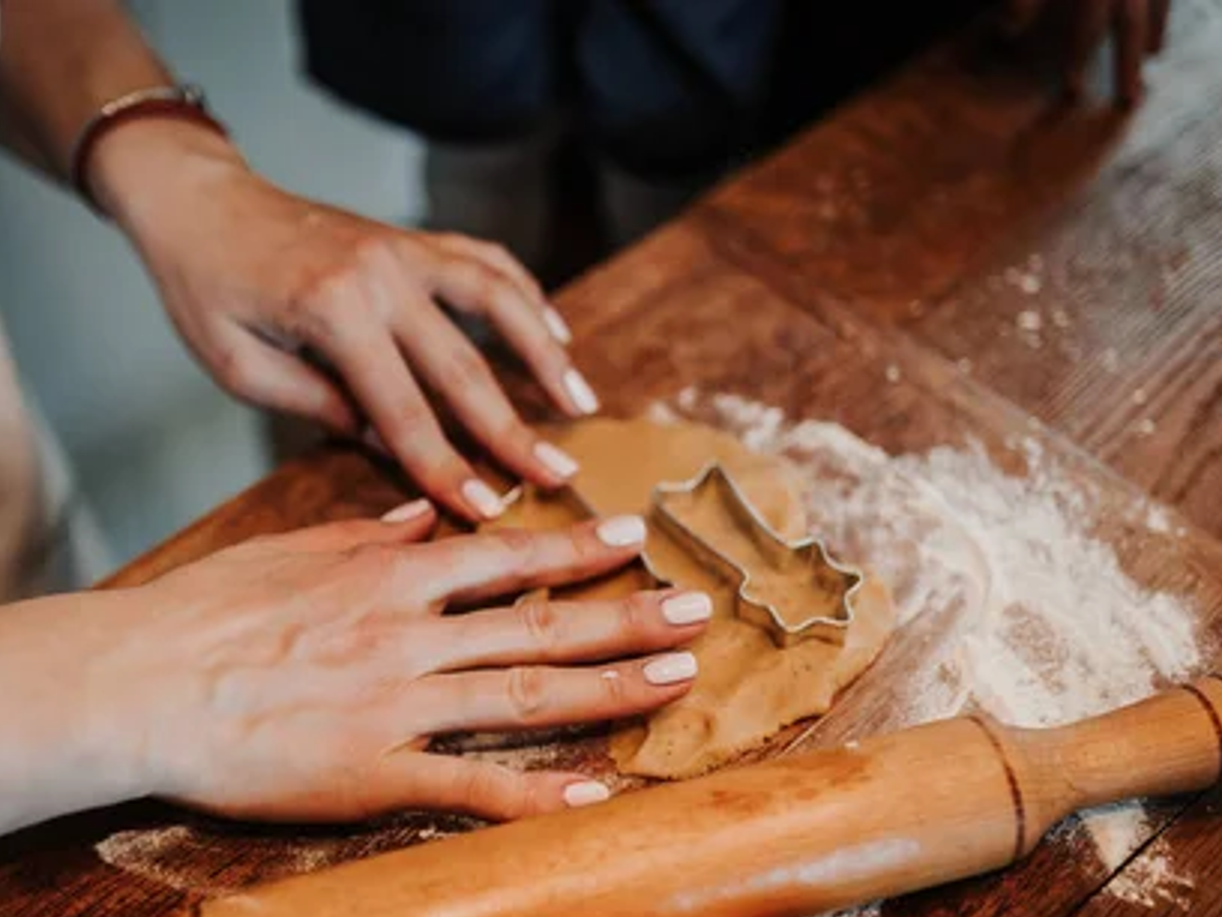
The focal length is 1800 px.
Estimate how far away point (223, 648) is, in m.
0.509
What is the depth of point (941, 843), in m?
0.476
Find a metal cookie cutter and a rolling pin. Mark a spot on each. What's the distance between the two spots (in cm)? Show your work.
Metal cookie cutter: at (768, 549), depth ≈ 55.5 cm
Rolling pin: at (573, 891), depth ≈ 46.4 cm
Difference across the image ≈ 11.3 cm
Depth difference = 55.5 - 46.4 = 9.1 cm
Straight-line distance = sqrt(difference across the image^2 + depth difference^2) = sqrt(11.3^2 + 9.1^2) = 14.5 cm
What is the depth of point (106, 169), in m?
0.619
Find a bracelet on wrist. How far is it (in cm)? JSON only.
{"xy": [133, 112], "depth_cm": 62.3}
